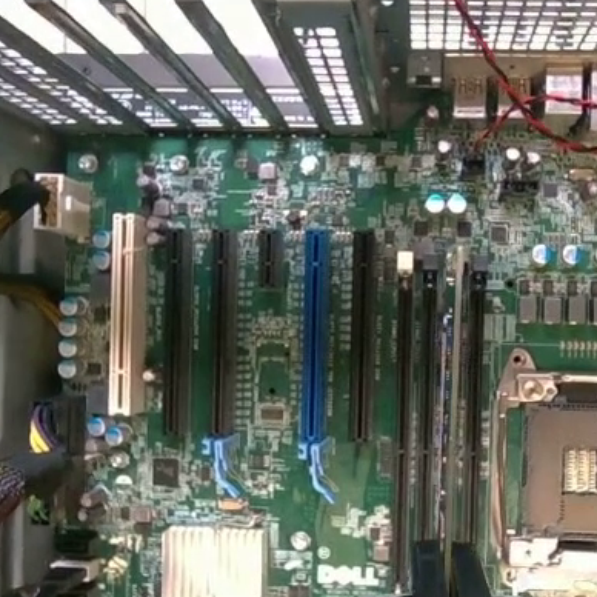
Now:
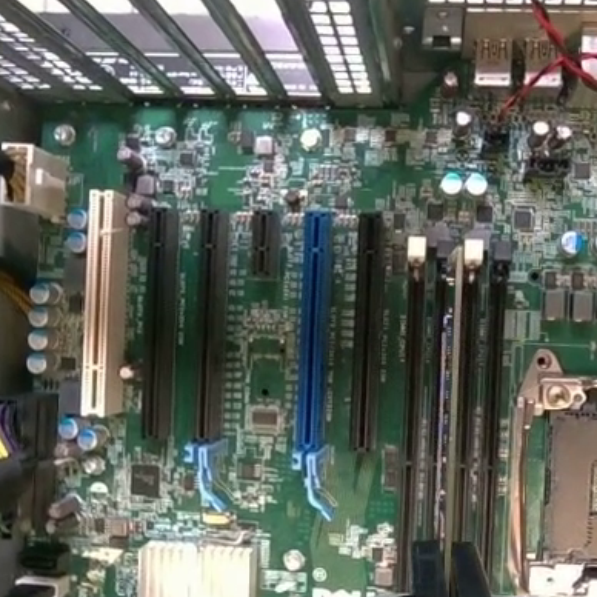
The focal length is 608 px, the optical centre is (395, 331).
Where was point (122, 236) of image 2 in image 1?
[142, 254]
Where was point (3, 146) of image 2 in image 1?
[37, 177]
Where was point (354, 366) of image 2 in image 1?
[352, 367]
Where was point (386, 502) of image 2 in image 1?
[383, 487]
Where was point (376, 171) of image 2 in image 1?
[368, 193]
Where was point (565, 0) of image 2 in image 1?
[531, 43]
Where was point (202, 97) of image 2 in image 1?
[211, 129]
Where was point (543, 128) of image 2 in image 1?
[515, 154]
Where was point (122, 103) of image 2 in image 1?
[139, 135]
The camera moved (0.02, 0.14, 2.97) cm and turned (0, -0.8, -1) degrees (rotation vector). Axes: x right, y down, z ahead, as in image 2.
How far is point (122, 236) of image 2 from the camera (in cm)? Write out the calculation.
In image 1: (142, 254)
Lens distortion: small
Without the rotation = (142, 254) rotated by (0, 0.8, 1) degrees = (153, 250)
Disparity in x = 153 - 122 = 31 px
Pixels from centre = 153 - 395 = -242 px
Depth = (focal length * move right - pixels from centre * move ahead) / disparity = (608 * 0.02 - (-242) * 2.97) / 31 = (12.16 - (-718.74)) / 31 = 730.9 / 31 = 23.6 cm
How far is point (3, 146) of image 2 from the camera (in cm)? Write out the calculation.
In image 1: (37, 177)
Lens distortion: small
Without the rotation = (37, 177) rotated by (0, 0.8, 1) degrees = (51, 172)
Disparity in x = 51 - 3 = 48 px
Pixels from centre = 51 - 395 = -344 px
Depth = (focal length * move right - pixels from centre * move ahead) / disparity = (608 * 0.02 - (-344) * 2.97) / 48 = (12.16 - (-1021.68)) / 48 = 1033.84 / 48 = 21.5 cm
